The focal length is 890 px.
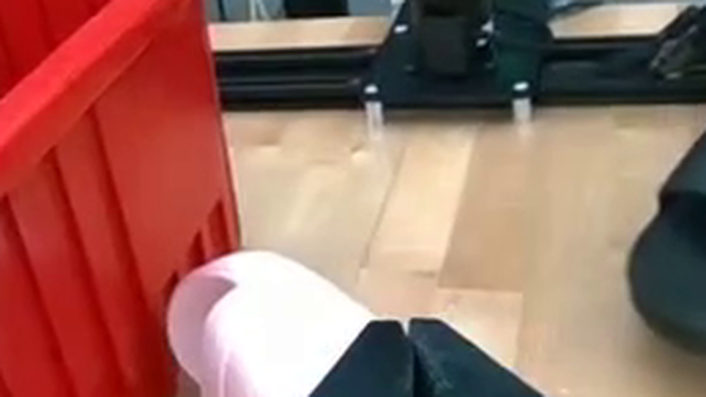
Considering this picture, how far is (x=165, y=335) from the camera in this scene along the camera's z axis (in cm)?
42.3

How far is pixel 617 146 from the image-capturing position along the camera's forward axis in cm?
59.8

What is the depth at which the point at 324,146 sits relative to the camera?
650 millimetres

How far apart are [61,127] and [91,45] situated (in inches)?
1.59

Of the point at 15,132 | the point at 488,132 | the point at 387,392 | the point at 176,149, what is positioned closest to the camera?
the point at 387,392

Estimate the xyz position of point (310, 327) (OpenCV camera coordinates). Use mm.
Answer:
(-17, 48, 333)

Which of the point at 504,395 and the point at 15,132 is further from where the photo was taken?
the point at 15,132

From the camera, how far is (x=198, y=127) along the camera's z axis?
43.1cm

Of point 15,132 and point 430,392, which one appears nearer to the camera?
point 430,392

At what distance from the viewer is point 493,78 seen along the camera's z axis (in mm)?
647

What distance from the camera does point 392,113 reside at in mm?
676

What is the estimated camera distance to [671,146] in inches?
23.18

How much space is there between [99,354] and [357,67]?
0.406 metres

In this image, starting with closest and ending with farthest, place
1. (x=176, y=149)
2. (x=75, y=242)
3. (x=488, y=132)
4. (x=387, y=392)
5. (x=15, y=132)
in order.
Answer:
(x=387, y=392) < (x=15, y=132) < (x=75, y=242) < (x=176, y=149) < (x=488, y=132)

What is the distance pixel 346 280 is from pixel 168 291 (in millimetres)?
125

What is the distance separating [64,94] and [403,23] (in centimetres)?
48.0

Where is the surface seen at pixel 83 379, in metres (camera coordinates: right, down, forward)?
(-0.108, 0.072, 0.348)

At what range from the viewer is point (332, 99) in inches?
27.22

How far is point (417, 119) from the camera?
66.4cm

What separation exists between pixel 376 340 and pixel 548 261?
0.421m

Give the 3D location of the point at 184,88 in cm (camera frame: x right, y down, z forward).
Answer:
(-7.9, -5.1, 41.0)

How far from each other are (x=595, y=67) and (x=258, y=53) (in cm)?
27.7

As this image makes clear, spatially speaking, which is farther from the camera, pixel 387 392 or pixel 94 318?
pixel 94 318
